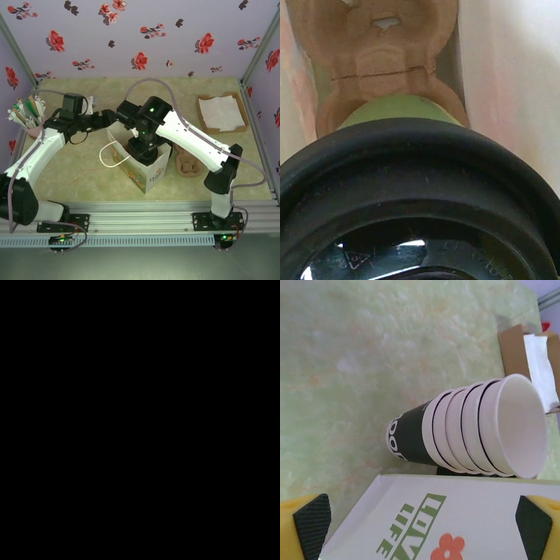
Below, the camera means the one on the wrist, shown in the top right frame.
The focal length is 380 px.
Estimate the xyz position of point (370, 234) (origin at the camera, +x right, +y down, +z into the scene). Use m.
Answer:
(-0.010, 0.019, 0.074)

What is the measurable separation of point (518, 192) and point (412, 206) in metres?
0.030

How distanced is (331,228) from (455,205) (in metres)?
0.024

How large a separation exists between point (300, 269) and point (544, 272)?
5.1cm

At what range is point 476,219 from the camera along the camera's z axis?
2.87 inches

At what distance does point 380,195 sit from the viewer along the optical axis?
7.1 cm

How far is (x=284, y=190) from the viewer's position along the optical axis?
81 mm

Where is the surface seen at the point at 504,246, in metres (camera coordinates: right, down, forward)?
(0.017, 0.022, 0.077)

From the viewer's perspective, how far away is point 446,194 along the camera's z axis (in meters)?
0.072

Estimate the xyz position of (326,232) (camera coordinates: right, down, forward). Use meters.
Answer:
(-0.018, 0.017, 0.070)

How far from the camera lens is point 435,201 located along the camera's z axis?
0.071 meters

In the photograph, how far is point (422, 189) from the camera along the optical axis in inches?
2.86

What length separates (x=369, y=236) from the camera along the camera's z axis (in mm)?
74

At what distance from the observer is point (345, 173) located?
0.263ft

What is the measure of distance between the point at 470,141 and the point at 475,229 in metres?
0.019

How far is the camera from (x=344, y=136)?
8.1 cm
